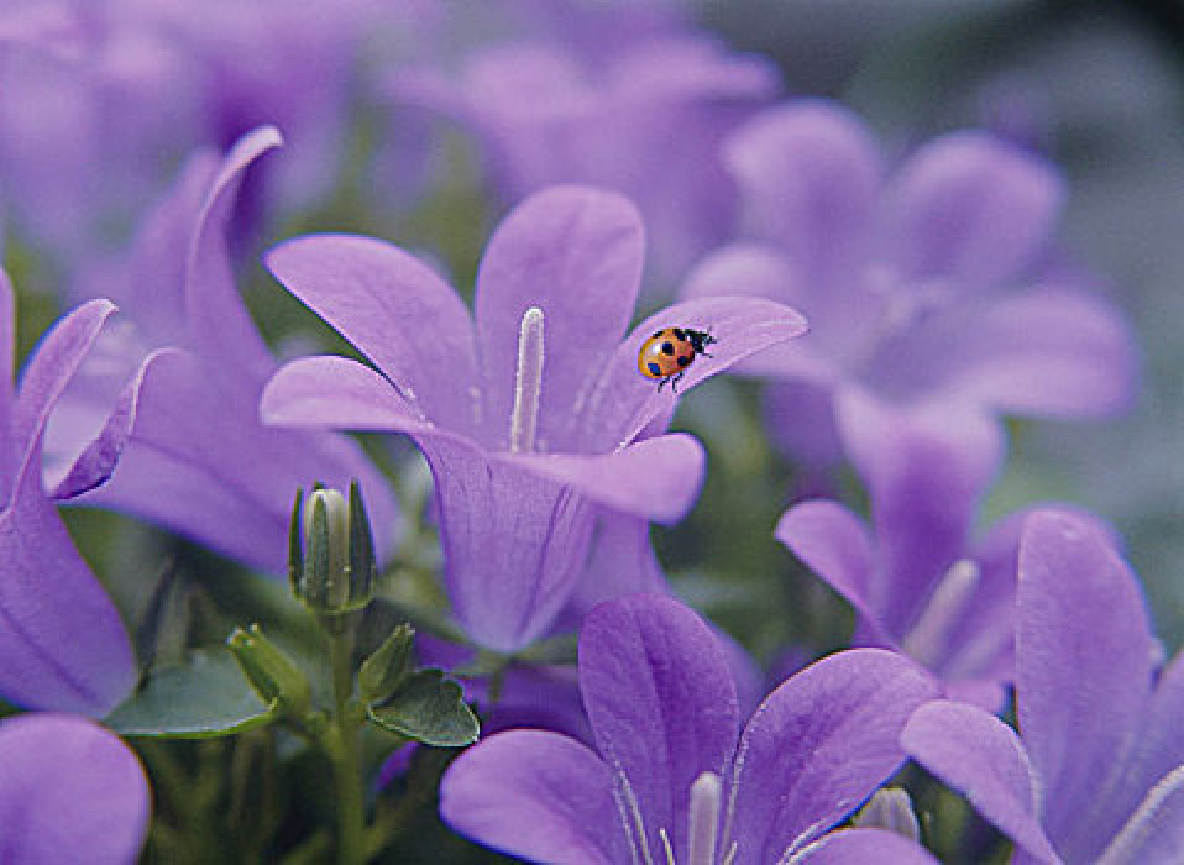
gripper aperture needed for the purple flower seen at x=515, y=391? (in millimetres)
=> 28 mm
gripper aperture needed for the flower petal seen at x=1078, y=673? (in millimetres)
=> 7 mm
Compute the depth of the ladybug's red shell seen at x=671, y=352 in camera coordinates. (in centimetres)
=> 11.0 cm
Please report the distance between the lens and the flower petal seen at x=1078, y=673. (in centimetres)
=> 11.1 cm
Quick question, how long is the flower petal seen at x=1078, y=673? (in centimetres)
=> 1.9 cm
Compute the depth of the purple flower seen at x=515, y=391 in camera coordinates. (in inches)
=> 4.8 in
